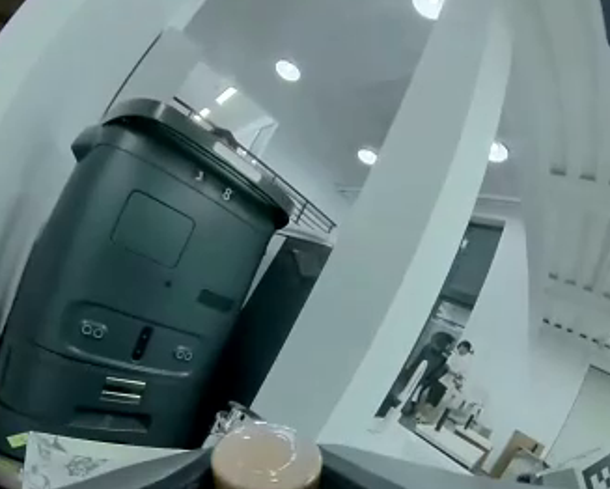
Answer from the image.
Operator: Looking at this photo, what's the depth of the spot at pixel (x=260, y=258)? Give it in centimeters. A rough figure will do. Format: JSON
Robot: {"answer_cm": 80}
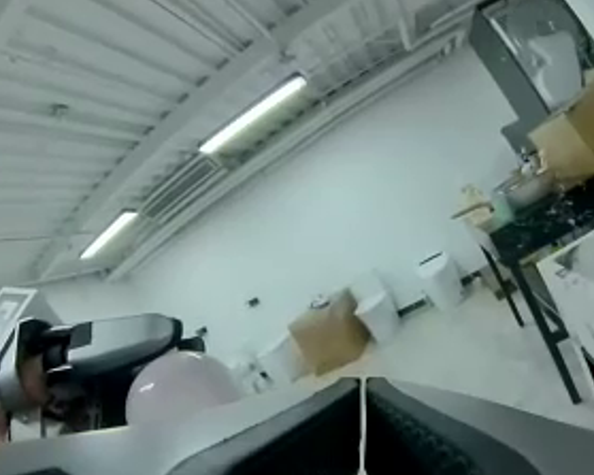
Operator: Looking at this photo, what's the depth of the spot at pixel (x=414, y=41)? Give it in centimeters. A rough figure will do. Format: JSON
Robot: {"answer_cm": 291}
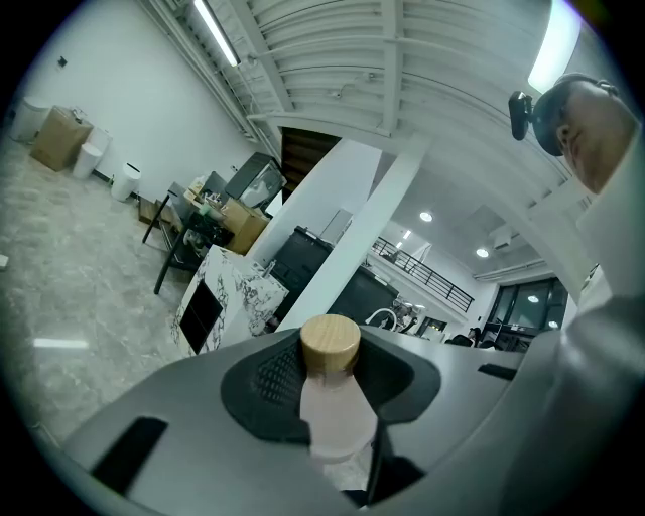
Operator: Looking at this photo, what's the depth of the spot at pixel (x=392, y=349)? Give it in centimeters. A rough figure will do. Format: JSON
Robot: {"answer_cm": 6}
